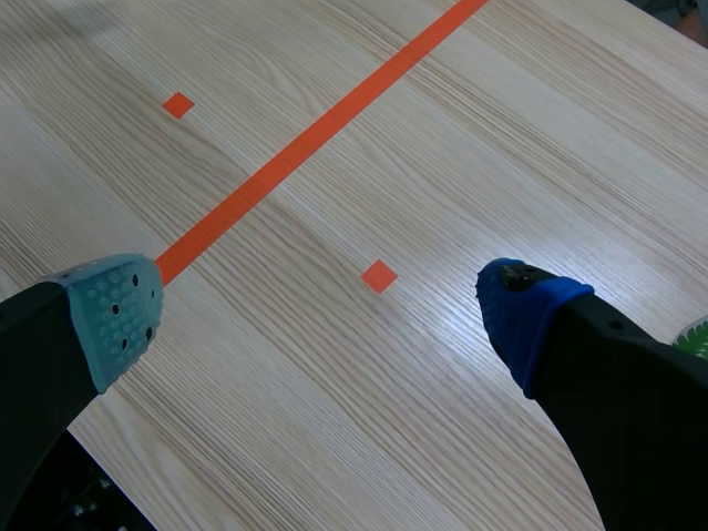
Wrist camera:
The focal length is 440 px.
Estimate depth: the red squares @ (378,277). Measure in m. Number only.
0.315

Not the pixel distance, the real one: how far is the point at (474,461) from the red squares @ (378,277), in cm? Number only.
13.8

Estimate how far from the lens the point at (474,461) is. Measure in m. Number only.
0.278

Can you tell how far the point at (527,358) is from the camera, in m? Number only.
0.096

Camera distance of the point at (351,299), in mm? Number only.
308

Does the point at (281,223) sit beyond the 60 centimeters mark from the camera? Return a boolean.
false

